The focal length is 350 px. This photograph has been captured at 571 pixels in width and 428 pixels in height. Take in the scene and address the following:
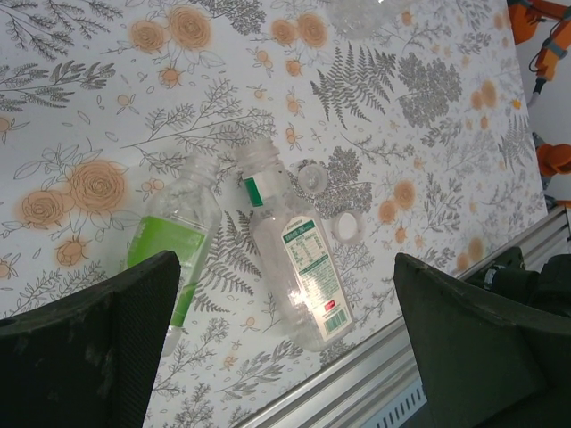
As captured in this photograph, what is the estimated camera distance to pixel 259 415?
352mm

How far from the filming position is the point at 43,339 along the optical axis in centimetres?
6.7

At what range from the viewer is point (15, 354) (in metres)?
0.061

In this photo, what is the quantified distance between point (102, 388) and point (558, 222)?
85.8 centimetres

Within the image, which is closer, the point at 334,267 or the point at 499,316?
the point at 499,316

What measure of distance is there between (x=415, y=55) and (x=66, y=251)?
49.3cm

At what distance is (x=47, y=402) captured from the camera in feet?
0.230

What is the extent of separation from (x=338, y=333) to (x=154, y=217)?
0.196 meters

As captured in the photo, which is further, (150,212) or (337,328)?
(337,328)

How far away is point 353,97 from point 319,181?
12.4 centimetres

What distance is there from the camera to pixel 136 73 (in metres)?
0.304

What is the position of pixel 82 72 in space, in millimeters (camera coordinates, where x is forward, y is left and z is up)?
(284, 164, 117)

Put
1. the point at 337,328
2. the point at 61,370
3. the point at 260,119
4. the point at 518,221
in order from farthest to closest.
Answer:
the point at 518,221
the point at 260,119
the point at 337,328
the point at 61,370

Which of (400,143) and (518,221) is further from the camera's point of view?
(518,221)

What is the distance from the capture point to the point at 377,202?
0.445 meters

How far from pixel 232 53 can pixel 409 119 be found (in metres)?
0.262

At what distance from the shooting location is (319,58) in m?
0.407

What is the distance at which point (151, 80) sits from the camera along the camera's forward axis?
12.23 inches

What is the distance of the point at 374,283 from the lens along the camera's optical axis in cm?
43.7

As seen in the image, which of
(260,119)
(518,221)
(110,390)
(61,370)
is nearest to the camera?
(61,370)

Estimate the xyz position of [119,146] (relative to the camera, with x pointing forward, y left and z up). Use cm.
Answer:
(29.5, 13.9, 5.8)

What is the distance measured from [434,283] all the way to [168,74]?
300 mm

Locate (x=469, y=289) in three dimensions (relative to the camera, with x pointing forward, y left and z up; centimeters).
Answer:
(9.8, -5.3, -2.1)
